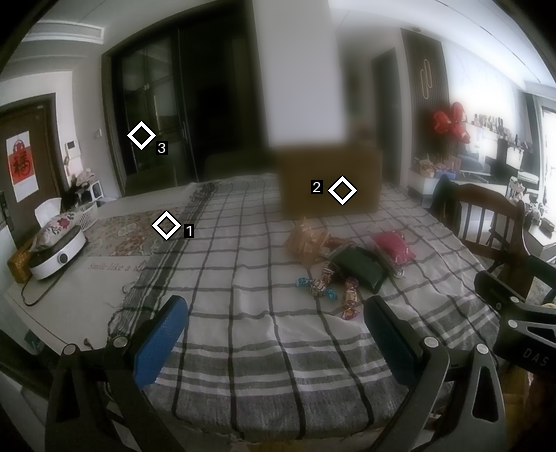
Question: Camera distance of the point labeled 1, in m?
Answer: 0.536 m

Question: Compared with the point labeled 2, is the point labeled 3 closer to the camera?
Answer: no

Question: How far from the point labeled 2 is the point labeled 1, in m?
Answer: 0.463 m

